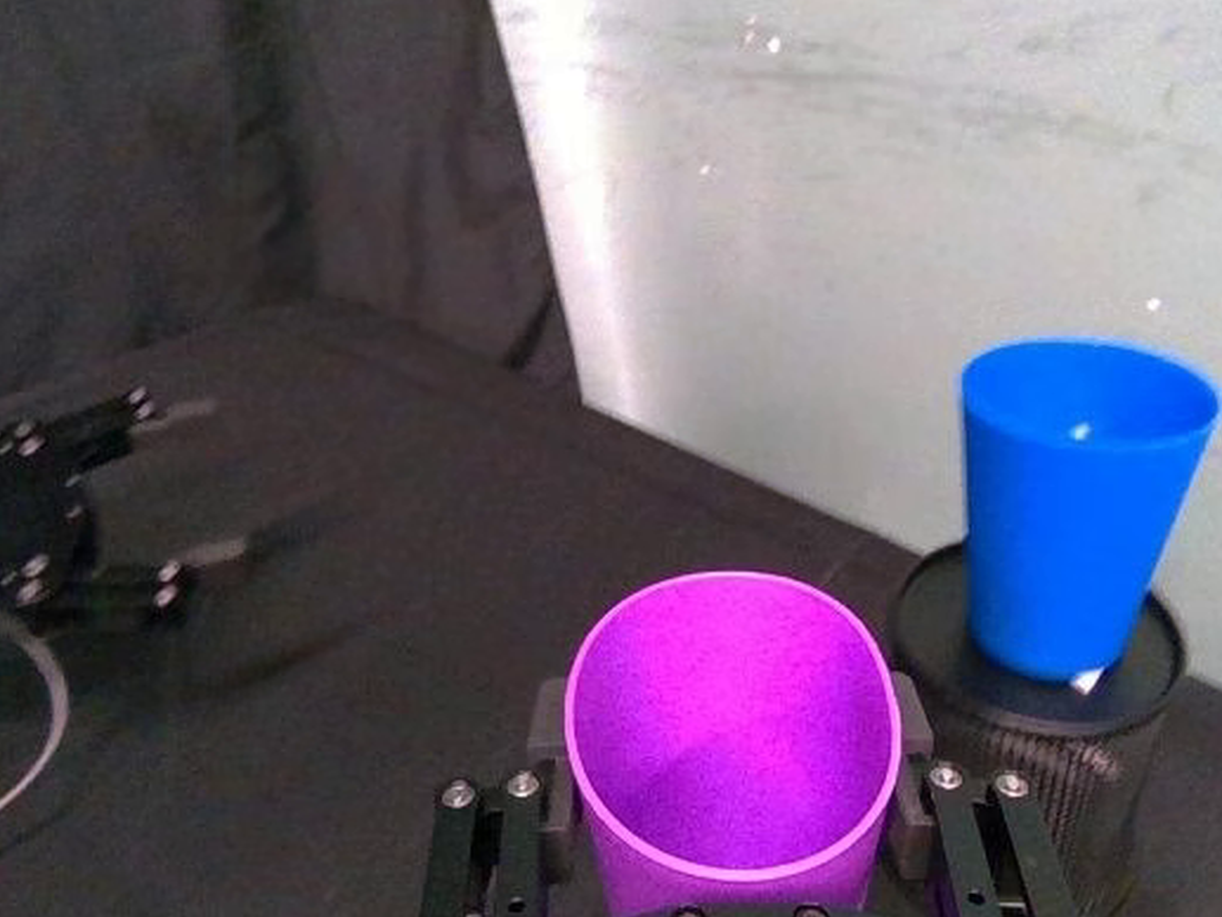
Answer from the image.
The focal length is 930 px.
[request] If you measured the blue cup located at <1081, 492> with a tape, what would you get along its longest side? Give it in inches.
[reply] approx. 3.6 in
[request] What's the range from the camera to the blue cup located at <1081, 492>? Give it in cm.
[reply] approx. 22.3 cm
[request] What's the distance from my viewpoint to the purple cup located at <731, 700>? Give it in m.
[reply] approx. 0.172 m
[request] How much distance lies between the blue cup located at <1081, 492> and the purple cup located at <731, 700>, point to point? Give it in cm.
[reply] approx. 10.8 cm
